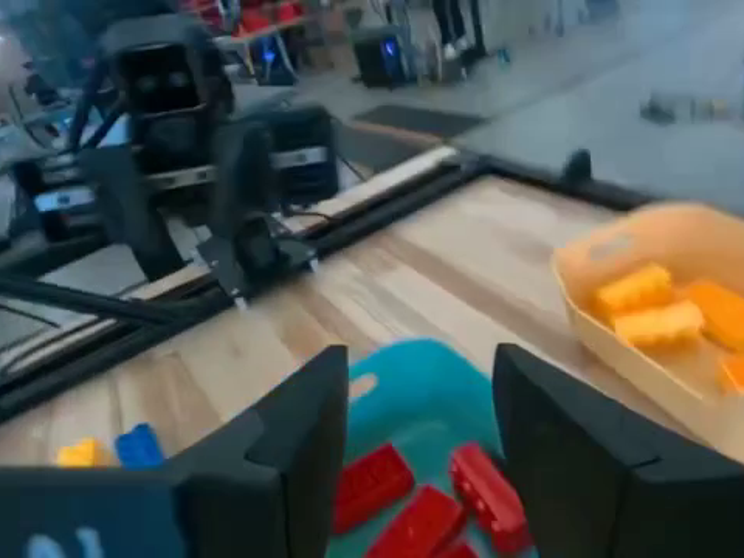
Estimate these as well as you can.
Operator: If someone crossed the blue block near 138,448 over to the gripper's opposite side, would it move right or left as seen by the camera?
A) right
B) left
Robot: A)
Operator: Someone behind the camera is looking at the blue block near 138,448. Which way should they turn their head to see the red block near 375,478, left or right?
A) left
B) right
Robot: B)
